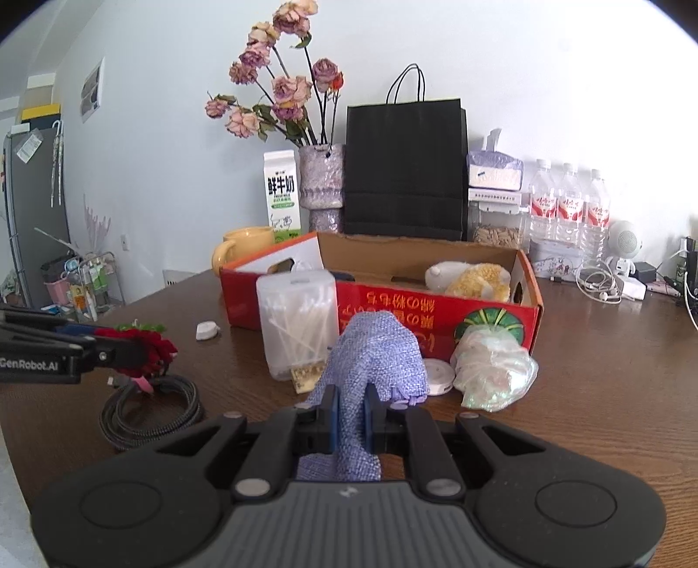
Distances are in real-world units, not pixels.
The straight-line distance between point 406,191 and point 470,82 is 310 mm.
In the real scene, point 552,331 and point 406,196 are separated by 397 mm, point to point.
The depth of point 470,82 is 536 mm.
The distance from point 514,195 to point 402,472 is 490 mm.
The camera sees point 402,472 at a depth of 178 mm.
The estimated depth of point 514,195 from the camera is 477 mm.
